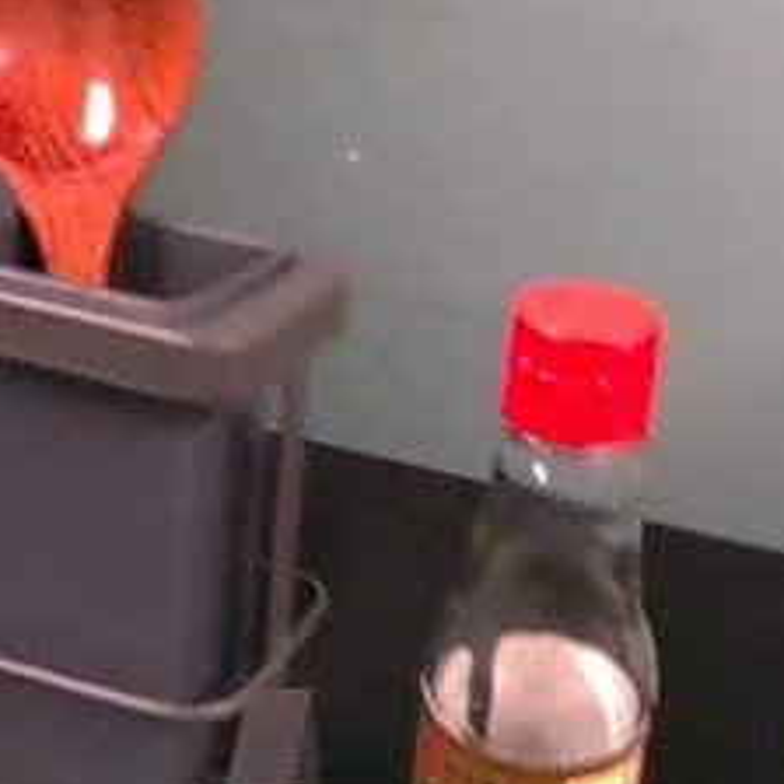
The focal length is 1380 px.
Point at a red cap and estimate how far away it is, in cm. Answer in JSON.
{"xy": [589, 337], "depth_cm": 24.9}
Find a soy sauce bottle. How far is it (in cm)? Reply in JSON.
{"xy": [544, 656], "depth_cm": 26.7}
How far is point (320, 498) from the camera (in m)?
0.540
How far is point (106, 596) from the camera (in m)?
0.282
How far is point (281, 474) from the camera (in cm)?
28.7
